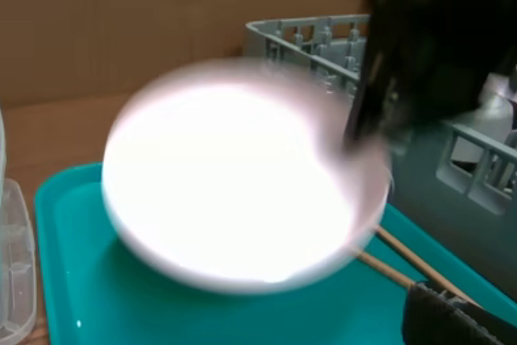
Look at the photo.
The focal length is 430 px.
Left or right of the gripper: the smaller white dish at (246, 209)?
Right

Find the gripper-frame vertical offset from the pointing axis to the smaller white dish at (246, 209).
Down: 0.077 meters

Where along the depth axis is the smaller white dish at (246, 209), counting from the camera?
0.261 meters

